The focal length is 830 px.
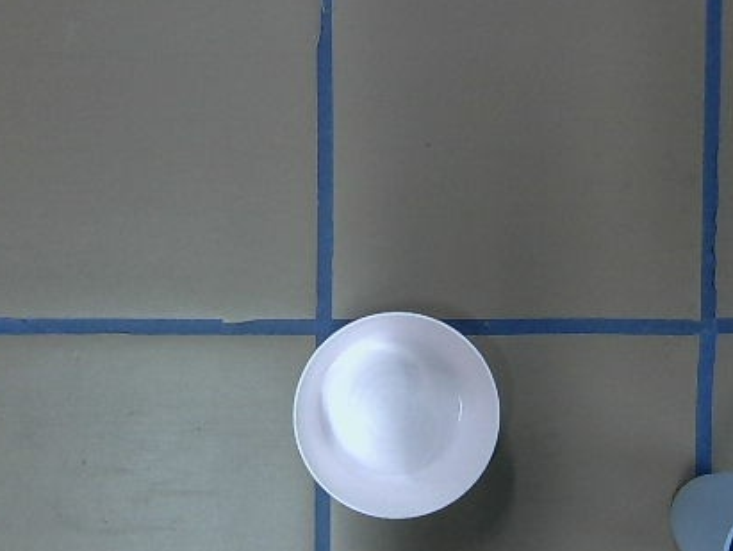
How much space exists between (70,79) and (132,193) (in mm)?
81

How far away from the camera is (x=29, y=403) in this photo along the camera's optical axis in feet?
1.693

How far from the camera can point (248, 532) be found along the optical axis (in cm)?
51.3

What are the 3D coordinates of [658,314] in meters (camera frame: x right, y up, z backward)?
(0.184, -0.025, -0.524)

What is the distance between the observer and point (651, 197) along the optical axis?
0.528 metres

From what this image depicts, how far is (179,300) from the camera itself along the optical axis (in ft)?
1.709

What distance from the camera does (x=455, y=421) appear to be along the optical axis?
20.01 inches

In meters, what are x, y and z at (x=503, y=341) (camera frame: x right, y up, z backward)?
(0.087, -0.042, -0.522)

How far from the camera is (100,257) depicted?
522mm

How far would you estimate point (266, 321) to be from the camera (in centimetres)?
52.1

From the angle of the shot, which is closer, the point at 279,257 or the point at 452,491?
the point at 452,491

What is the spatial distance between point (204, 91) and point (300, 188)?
8.5cm

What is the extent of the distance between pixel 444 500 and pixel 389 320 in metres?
0.110

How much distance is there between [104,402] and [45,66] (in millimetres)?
214

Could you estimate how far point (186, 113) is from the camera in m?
0.527

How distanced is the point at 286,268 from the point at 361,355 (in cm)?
7.3

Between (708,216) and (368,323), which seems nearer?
(368,323)

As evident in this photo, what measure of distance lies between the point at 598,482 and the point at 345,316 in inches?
7.54

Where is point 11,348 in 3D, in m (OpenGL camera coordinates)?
(-0.225, -0.046, -0.518)

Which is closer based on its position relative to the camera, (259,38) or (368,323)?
(368,323)

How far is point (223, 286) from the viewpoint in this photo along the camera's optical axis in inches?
20.54
